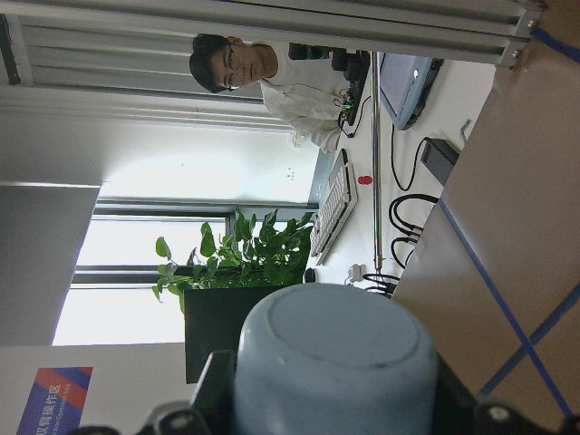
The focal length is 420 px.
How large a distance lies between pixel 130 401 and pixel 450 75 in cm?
238.2

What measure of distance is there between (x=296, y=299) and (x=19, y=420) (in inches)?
106.96

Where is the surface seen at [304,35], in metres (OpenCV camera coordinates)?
(0.012, -0.173, 0.401)

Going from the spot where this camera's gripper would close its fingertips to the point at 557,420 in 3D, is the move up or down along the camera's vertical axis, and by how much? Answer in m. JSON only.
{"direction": "down", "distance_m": 0.136}

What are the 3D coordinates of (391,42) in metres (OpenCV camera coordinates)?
(0.098, -0.173, 0.416)

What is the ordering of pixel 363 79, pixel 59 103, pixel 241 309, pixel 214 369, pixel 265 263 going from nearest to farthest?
pixel 214 369 < pixel 241 309 < pixel 363 79 < pixel 265 263 < pixel 59 103

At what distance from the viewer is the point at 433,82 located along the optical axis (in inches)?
30.49

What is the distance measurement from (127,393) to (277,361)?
8.665 feet

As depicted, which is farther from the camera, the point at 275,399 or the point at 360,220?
the point at 360,220

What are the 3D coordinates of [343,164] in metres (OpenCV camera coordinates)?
(0.153, -0.156, 1.239)

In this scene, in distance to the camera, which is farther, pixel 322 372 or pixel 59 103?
pixel 59 103

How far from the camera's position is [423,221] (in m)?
0.785

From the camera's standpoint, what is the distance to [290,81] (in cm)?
151.3

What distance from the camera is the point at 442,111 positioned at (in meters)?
0.743

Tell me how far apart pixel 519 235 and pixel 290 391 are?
425 mm

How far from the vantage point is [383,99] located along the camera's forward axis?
92.1 cm

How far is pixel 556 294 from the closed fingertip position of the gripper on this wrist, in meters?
0.343

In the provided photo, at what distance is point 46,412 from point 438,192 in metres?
2.426

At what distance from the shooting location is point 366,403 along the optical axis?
0.335 ft

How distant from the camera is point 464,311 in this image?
54.7cm

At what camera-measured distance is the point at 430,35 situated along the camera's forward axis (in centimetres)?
41.7

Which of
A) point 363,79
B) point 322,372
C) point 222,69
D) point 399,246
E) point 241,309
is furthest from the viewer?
point 222,69

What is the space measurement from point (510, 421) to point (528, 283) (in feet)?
1.271

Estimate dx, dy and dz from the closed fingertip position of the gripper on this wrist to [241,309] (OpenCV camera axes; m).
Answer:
(-0.131, 0.160, 0.838)

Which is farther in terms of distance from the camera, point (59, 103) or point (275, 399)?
point (59, 103)

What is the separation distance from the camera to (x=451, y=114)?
71.7 cm

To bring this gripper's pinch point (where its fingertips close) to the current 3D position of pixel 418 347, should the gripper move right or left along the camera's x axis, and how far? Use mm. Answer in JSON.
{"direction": "right", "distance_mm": 23}
